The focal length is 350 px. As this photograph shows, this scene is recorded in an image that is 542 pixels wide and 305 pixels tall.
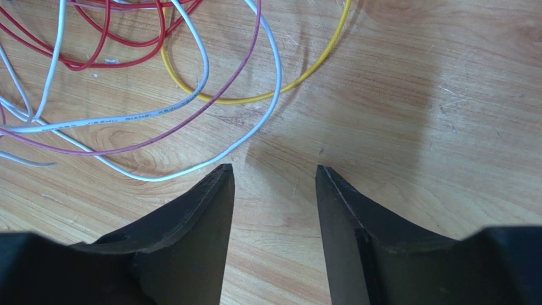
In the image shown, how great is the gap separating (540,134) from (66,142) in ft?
0.741

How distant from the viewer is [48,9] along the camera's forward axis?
0.175m

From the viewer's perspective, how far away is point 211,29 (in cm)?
15.0

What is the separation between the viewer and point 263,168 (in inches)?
6.38

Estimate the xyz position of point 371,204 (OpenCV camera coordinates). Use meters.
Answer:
(0.028, 0.015, 0.099)

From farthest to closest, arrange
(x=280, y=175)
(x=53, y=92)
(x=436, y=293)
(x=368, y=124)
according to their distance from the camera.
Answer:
(x=53, y=92)
(x=280, y=175)
(x=368, y=124)
(x=436, y=293)

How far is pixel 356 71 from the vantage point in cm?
13.5

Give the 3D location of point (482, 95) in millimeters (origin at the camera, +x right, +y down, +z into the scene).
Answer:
(77, -21, 124)

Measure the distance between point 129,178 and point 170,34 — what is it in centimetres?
8.3

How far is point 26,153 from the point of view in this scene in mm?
212

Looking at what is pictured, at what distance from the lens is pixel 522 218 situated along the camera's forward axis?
0.434 feet

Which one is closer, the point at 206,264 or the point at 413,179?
the point at 206,264

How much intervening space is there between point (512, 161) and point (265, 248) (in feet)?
0.373

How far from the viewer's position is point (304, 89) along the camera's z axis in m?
0.145

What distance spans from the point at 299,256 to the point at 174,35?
0.120 metres

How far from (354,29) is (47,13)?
15.6 cm

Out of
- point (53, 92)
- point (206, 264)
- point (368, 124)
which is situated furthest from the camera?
point (53, 92)

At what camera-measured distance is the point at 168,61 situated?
161mm

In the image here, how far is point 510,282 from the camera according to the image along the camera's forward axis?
0.031 metres

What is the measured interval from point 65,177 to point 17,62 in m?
0.069

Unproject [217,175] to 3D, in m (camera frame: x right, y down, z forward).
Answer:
(-0.020, 0.008, 0.130)

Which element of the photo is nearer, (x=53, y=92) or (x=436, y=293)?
(x=436, y=293)

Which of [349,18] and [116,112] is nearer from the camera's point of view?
[349,18]
